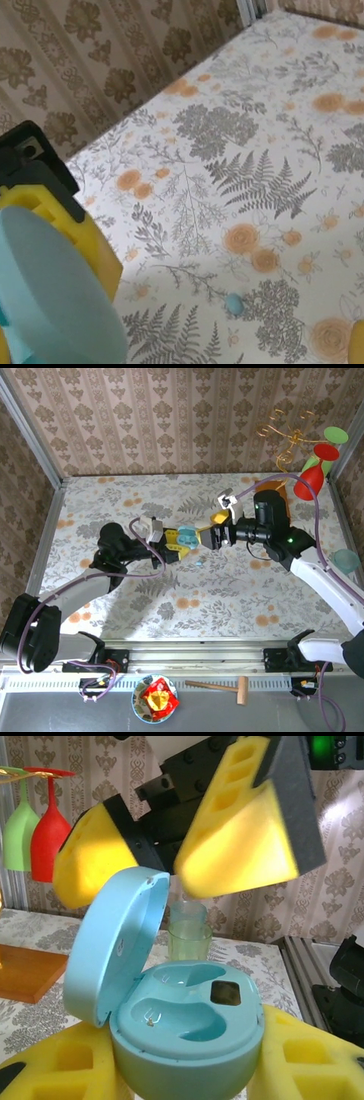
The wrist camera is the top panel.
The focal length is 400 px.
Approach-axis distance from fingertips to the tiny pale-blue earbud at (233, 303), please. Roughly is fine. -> Approximately 24 centimetres.
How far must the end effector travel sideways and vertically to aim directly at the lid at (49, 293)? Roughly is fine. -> 3 centimetres left and 1 centimetre up to line up with the lid at (49, 293).
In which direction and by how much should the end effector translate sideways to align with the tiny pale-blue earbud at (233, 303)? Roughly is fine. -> Roughly 6 centimetres right for the tiny pale-blue earbud at (233, 303).
